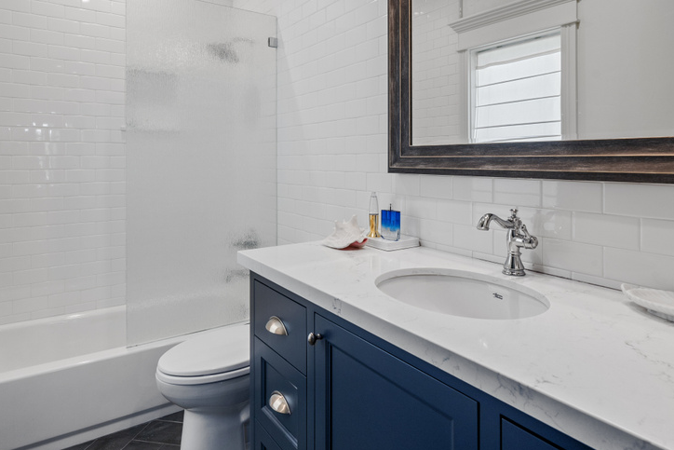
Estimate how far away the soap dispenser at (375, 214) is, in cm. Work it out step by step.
Edges: (374, 192), (374, 237)
Physical size ~ 18.0 cm
Apparent size = 237 - 192 = 45 px
Focal length ~ 440 px
Distance from the camera = focal length * physical size / apparent size = 440 * 18.0 / 45 = 176.0 cm
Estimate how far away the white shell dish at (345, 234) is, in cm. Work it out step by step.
Edges: (323, 240), (367, 239)
Physical size ~ 16.1 cm
Apparent size = sqrt((367 - 323)**2 + (240 - 239)**2) = 44 px
Distance from the camera = focal length * physical size / apparent size = 440 * 16.1 / 44 = 161.0 cm
